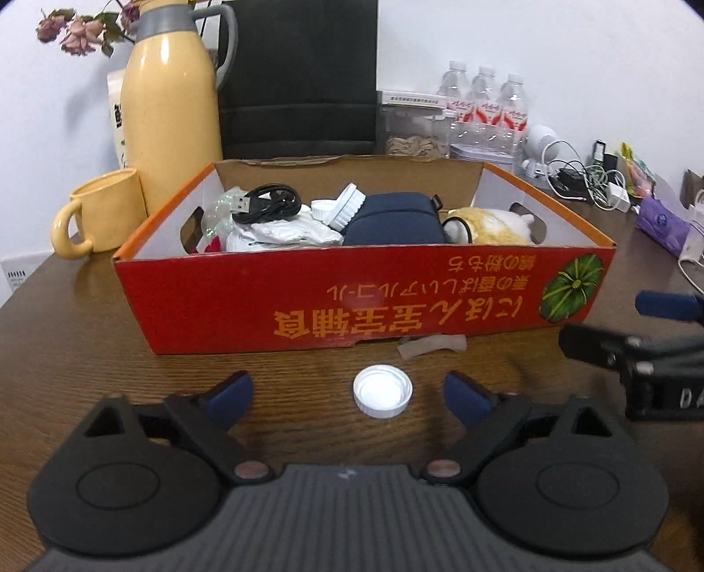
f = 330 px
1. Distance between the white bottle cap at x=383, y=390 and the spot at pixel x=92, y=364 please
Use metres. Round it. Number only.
0.20
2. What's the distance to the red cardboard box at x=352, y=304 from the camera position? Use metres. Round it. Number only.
0.18
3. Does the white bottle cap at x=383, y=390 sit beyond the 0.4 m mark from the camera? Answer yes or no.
No.
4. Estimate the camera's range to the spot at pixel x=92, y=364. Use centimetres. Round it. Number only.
17
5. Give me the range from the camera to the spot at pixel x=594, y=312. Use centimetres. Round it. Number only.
23
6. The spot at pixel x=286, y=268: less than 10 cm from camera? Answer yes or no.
No.
